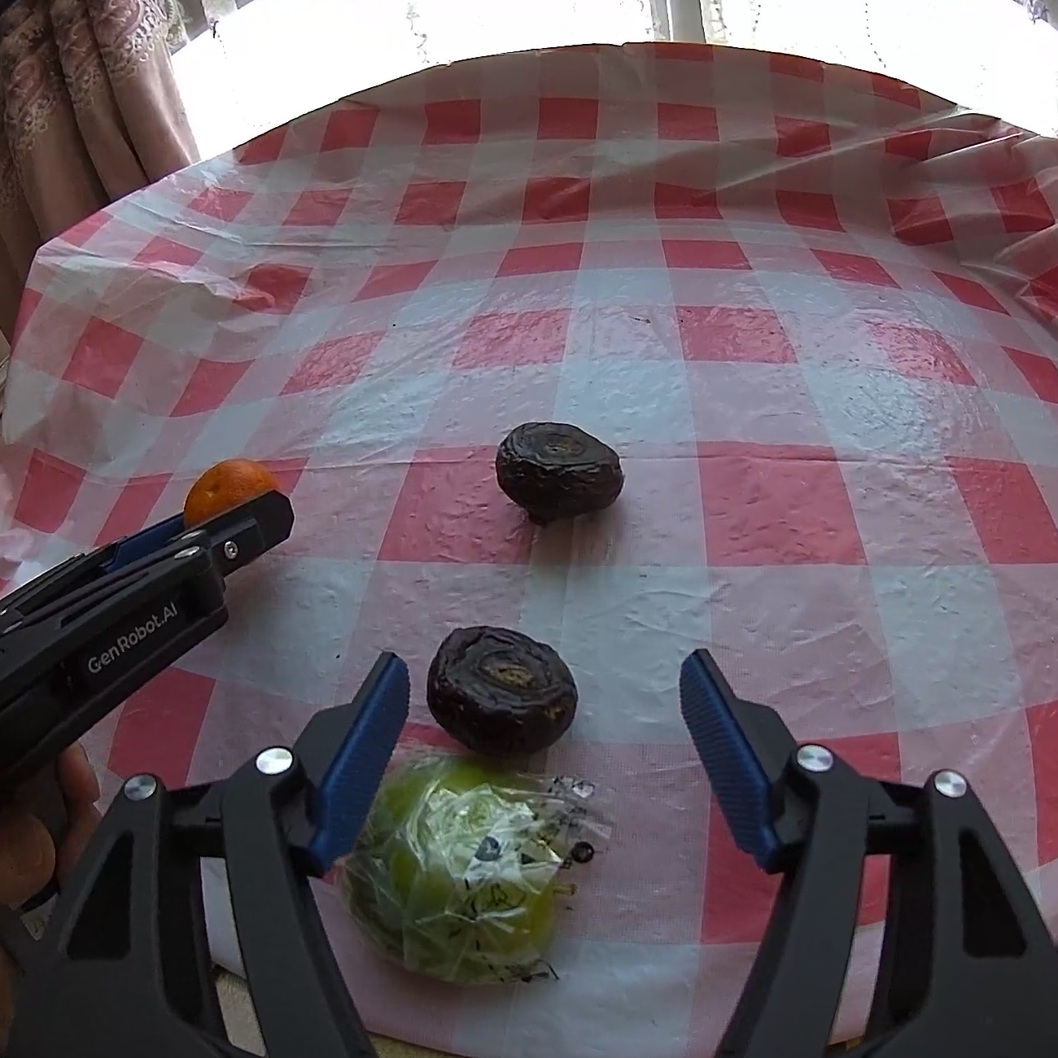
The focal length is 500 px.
the dark wrinkled fruit at [500, 692] measured width - 3.6cm
sensor-to-green fruit at [451, 872] distance - 7.9cm
